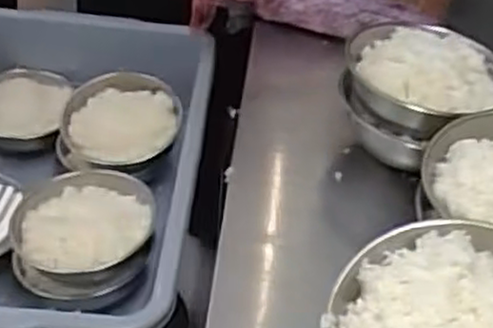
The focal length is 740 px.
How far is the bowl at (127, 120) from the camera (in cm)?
110.1
